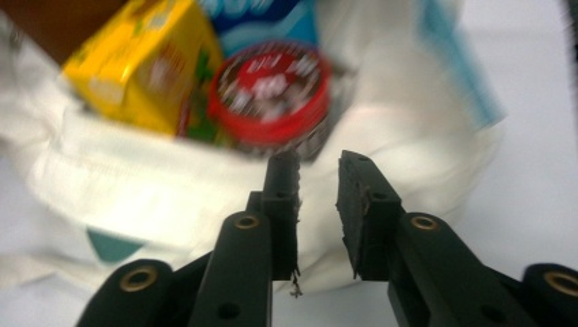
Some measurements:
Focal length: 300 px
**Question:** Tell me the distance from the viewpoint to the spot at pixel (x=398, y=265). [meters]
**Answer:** 0.070 meters

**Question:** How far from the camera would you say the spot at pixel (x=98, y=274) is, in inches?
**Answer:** 7.1 inches

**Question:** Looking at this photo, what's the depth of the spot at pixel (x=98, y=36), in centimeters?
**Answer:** 14.3 centimeters

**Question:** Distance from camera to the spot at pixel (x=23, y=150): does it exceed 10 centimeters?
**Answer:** Yep

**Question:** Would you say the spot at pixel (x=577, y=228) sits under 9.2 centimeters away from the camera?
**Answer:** Nope

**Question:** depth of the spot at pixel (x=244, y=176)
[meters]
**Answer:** 0.171 meters

